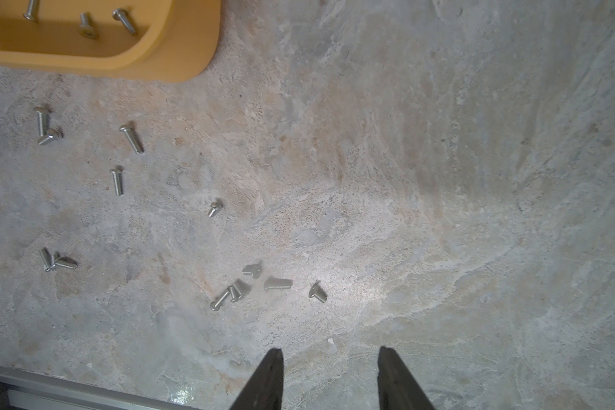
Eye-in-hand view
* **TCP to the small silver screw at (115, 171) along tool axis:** 155 mm
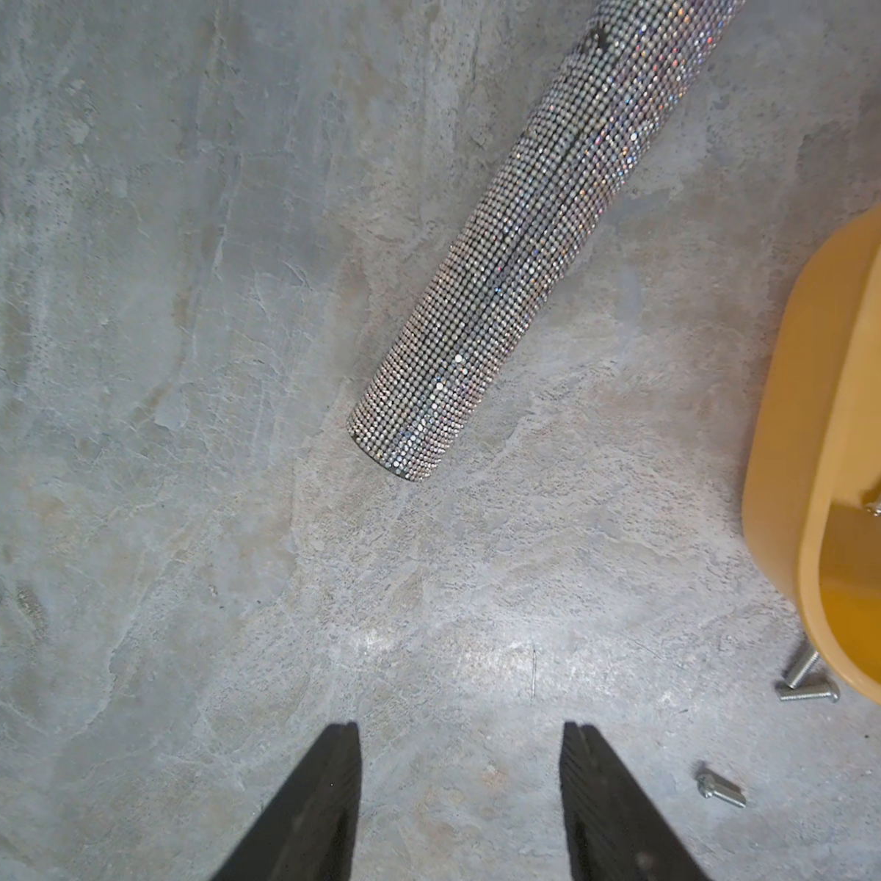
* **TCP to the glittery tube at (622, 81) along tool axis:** 118 mm
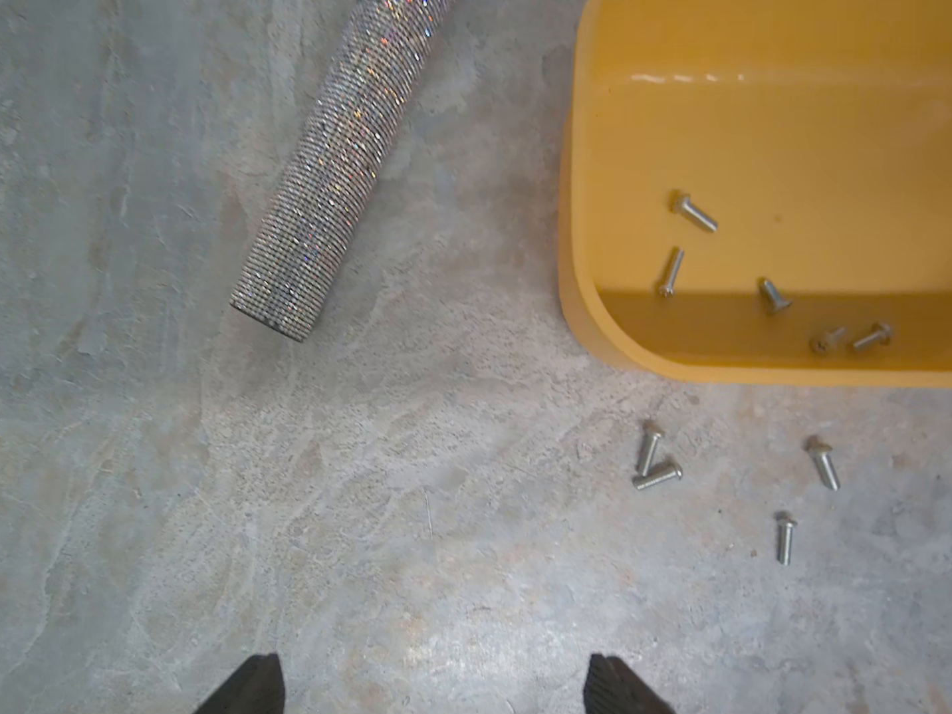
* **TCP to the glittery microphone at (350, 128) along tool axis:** 166 mm
